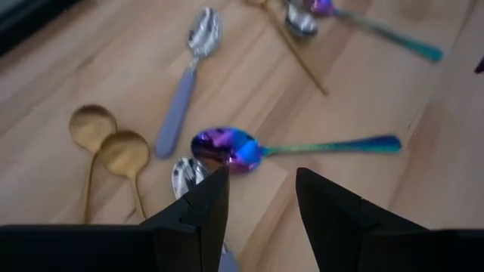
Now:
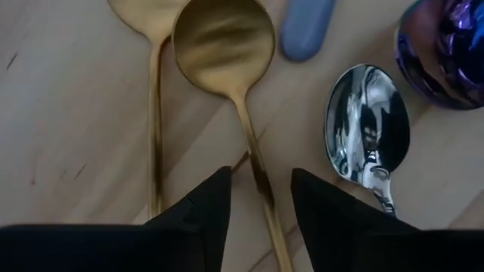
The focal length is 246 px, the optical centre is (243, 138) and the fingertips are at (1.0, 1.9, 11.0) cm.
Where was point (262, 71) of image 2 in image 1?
[144, 163]
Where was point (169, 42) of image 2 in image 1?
[98, 153]
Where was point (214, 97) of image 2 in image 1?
[120, 177]
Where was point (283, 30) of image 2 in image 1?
[156, 145]
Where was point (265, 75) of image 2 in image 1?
[146, 165]
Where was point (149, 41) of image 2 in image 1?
[89, 152]
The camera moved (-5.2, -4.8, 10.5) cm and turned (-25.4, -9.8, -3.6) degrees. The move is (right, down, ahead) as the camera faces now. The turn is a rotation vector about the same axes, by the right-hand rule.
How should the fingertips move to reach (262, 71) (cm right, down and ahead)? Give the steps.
Match in image 1: (144, 163)
Lens distortion: small
Without the rotation = (144, 163) rotated by (25.4, 9.8, 3.6) degrees = (189, 47)
Shift in x = 189 - 262 = -73 px
Pixels from centre = 189 - 243 = -54 px
Depth = (focal length * move right - pixels from centre * move ahead) / shift = (246 * (-5.2) - (-54) * 10.5) / (-73) = (-1279.2 - (-567)) / (-73) = -712.2 / (-73) = 9.8 cm
Right of the camera = (x - centre x) * depth / focal length = (262 - 243) * 9.8 / 246 = 0.8 cm
Down from the camera = (y - centre y) * depth / focal length = (71 - 138) * 9.8 / 246 = -2.7 cm
Offset = (right, down, depth) - fingertips = (0.8, -2.7, 9.8) - (1.0, 1.9, 11.0) = (-0.2, -4.6, -1.2) cm
Between the fingers? no
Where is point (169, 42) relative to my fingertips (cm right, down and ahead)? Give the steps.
Match in image 1: (98, 153)
Lens distortion: small, but the parallax is too slight for a reliable depth
Estimated depth ≈ 9.4 cm
Right of the camera = (x - centre x) * depth / focal length = (169 - 243) * 9.4 / 246 = -2.8 cm
Down from the camera = (y - centre y) * depth / focal length = (42 - 138) * 9.4 / 246 = -3.7 cm
Offset = (right, down, depth) - fingertips = (-2.8, -3.7, 9.4) - (1.0, 1.9, 11.0) = (-3.8, -5.6, -1.6) cm
Between the fingers? no
